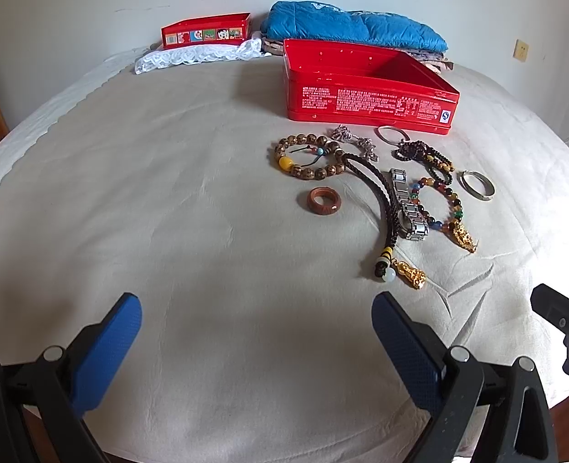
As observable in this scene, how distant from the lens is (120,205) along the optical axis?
23.7 centimetres

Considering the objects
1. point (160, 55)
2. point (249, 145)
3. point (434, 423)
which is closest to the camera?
point (434, 423)

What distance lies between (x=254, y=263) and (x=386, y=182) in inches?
6.11

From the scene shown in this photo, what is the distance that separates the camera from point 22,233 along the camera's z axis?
20.5 cm

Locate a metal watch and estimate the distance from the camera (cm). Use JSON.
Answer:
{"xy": [408, 207], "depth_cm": 23.6}

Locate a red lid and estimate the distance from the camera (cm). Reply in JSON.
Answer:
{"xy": [206, 31], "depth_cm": 55.7}

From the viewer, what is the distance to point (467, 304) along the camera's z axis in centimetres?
18.1

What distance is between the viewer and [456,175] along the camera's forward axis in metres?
0.289

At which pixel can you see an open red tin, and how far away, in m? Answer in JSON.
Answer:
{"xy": [370, 100], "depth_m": 0.320}

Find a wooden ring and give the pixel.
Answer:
[324, 202]

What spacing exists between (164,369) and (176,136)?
10.75 inches

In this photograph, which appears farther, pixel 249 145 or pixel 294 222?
pixel 249 145

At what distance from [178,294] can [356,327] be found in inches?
4.86

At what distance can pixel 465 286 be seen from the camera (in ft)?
0.630

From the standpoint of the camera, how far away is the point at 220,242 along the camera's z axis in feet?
0.701

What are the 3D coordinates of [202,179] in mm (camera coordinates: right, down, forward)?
(-80, -51, 262)

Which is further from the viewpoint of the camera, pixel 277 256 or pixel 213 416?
pixel 277 256

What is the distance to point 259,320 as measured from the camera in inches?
6.90

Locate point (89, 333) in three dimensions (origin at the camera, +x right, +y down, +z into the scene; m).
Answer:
(-0.062, 0.034, 0.069)

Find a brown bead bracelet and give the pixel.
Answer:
[308,157]

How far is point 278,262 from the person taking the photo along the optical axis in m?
0.205

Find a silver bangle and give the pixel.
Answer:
(478,184)
